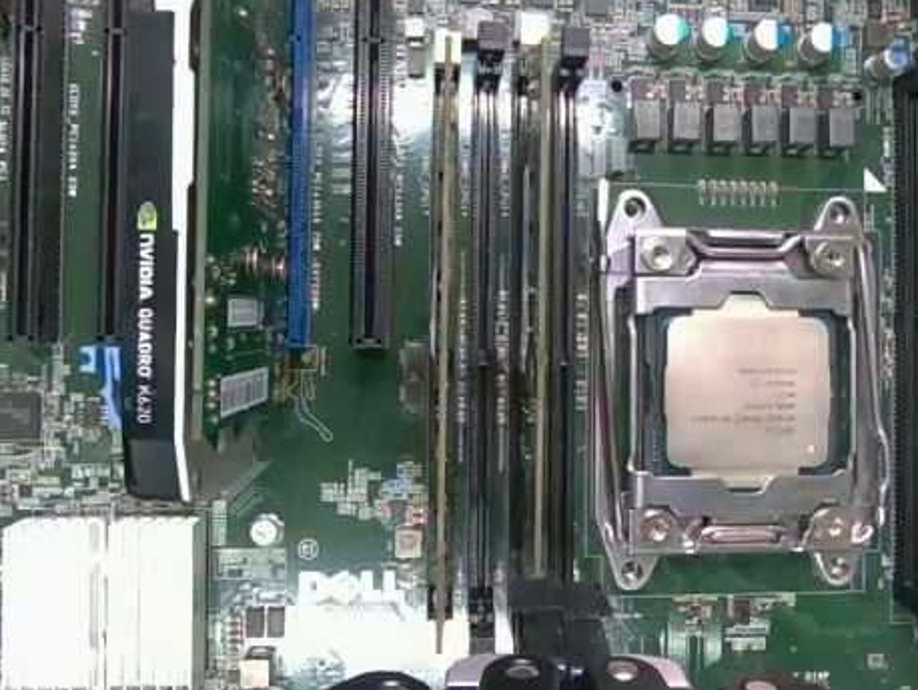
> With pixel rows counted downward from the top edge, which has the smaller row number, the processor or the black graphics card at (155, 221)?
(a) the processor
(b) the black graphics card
(b) the black graphics card
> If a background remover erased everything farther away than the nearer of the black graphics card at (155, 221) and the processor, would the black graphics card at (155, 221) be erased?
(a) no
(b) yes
(a) no
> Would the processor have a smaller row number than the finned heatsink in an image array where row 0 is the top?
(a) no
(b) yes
(b) yes
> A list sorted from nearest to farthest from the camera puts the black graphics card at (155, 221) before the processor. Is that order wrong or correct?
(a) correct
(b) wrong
(a) correct
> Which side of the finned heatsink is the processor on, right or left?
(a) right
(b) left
(a) right
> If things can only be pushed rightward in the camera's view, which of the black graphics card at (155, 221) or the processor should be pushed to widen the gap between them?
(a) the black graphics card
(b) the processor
(b) the processor
